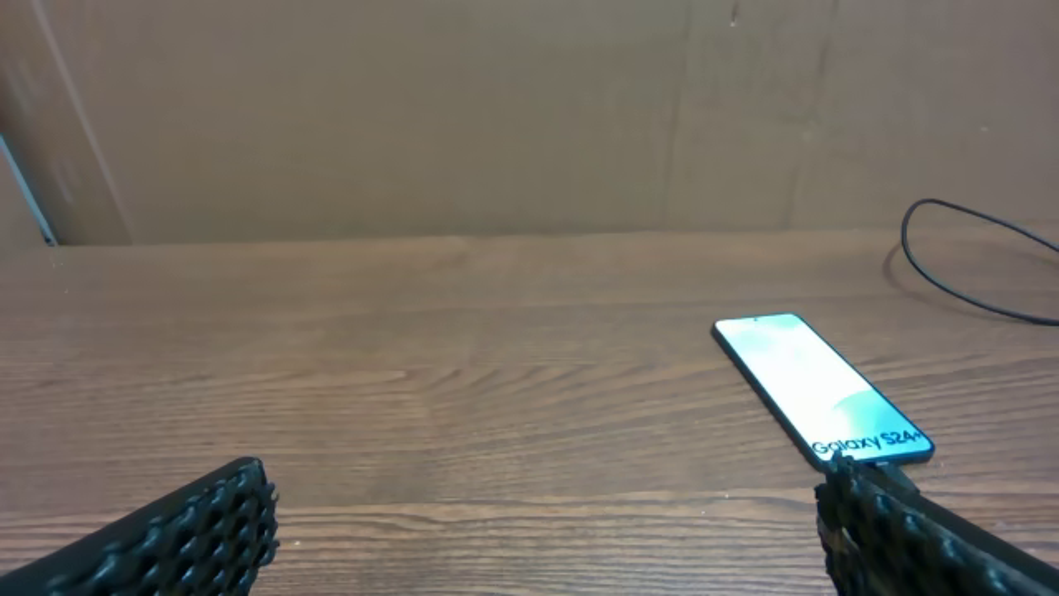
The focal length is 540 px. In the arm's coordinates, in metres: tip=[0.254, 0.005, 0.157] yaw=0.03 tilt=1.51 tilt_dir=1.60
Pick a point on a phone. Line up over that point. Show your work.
Phone: at (833, 411)
Spot straight below the gripper: below the image
Error right in the image: about 0.196 m
Error up in the image: about 0.198 m
Image right, in the arm's axes = (cos(yaw), sin(yaw)) = (cos(0.03), sin(0.03)) = (1.000, 0.030)
Image up, in the arm's axes = (-sin(yaw), cos(yaw)) = (-0.030, 1.000)
Move = error right * image right + error up * image up = 0.196 * (1.000, 0.030) + 0.198 * (-0.030, 1.000) = (0.190, 0.204) m
Goal = tip + move = (0.254, 0.005) + (0.190, 0.204) = (0.444, 0.209) m
Distance to move = sqrt(0.190^2 + 0.204^2) = 0.279 m
Already lined up (within 0.02 m)? 0.279 >= 0.02, so no
